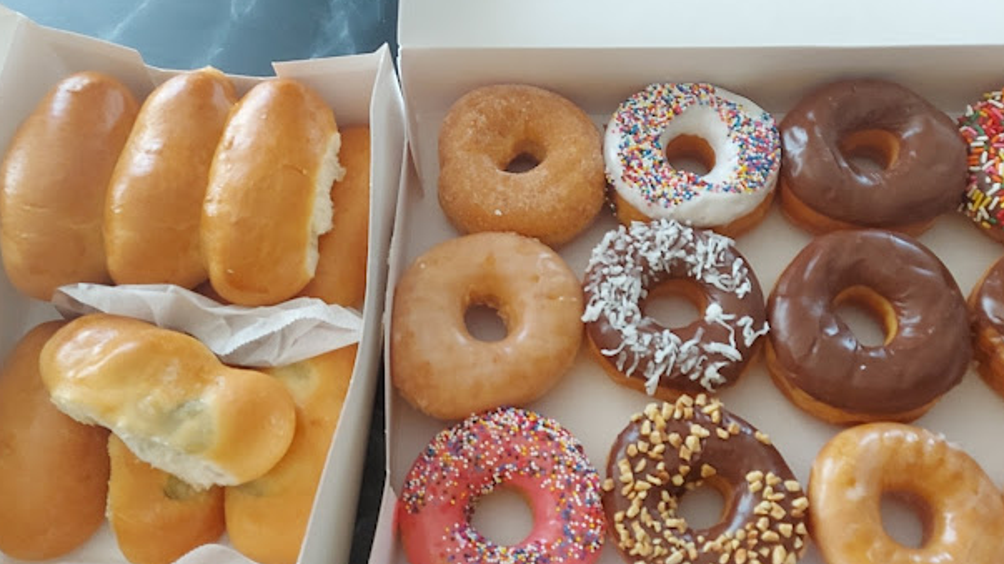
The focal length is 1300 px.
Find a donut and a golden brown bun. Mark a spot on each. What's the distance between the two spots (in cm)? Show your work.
Donut: pixel (685, 468), depth: about 55.7 cm
Golden brown bun: pixel (170, 398), depth: about 50.7 cm
Gap in the image plane: about 20.8 cm
Depth gap = 55.7 - 50.7 = 5.0 cm
Total distance = sqrt(gap in the image plane^2 + depth gap^2) = sqrt(20.8^2 + 5.0^2) = 21.4 cm
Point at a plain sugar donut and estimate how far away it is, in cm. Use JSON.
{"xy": [939, 506], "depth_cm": 55.4}
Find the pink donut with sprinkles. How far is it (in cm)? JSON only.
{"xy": [482, 473], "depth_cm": 56.1}
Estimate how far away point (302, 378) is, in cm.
55.3
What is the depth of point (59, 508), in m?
0.537
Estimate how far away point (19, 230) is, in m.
0.548
